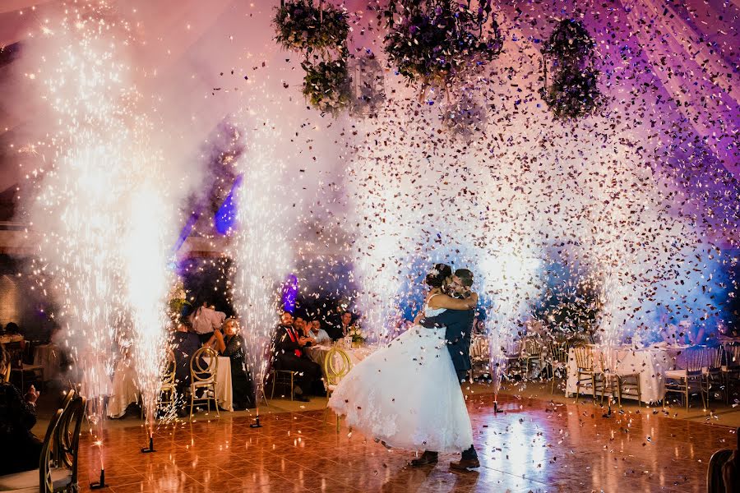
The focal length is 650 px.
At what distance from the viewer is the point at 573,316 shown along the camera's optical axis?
47.2 feet

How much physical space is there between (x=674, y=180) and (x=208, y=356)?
714cm

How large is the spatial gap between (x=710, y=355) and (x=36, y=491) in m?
8.30

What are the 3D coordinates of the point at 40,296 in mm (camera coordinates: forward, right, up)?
(13711, -6955, -1051)

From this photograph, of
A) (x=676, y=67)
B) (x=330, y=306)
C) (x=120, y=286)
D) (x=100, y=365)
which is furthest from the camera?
(x=330, y=306)

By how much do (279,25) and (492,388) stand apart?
289 inches

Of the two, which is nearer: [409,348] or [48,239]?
[409,348]

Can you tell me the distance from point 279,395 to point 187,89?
4634mm

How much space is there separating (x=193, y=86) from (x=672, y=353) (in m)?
6.87

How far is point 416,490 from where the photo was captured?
4.69 meters

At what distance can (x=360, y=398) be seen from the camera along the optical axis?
17.5ft

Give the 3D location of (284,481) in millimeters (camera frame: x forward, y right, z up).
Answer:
(4941, -648, -1793)

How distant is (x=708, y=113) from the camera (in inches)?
246

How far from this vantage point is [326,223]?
13727 mm

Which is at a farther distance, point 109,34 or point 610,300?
point 610,300

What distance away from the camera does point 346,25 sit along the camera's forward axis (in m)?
4.38

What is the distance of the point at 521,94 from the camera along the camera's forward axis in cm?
846

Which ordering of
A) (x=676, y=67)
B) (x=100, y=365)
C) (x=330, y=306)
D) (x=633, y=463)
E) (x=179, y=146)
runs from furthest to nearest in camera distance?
1. (x=330, y=306)
2. (x=179, y=146)
3. (x=100, y=365)
4. (x=676, y=67)
5. (x=633, y=463)

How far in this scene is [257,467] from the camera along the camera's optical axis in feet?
17.8

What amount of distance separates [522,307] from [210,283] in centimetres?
721

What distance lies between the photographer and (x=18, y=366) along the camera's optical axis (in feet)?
32.3

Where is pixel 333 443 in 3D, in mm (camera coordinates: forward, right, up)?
(6293, -355, -1909)

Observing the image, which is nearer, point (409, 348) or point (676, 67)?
point (409, 348)
